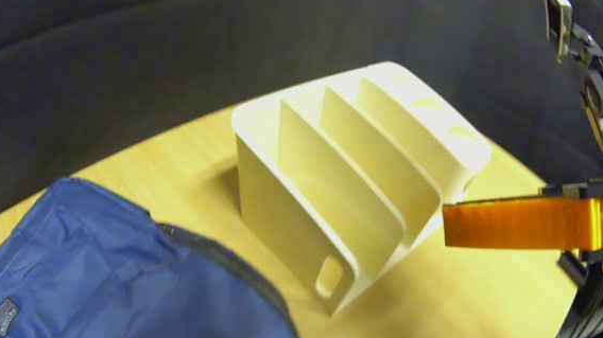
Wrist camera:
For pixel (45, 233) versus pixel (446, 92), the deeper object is pixel (446, 92).
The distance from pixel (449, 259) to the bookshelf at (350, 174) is 0.233 meters.
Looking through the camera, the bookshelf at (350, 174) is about 0.379 meters away.
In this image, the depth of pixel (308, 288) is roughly 0.387 meters.
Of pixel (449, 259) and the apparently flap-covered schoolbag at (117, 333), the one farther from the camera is pixel (449, 259).
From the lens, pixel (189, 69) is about 0.520 meters away.
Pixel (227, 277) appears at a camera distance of 0.317 meters.
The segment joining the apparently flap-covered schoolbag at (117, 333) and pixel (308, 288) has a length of 0.230 meters.
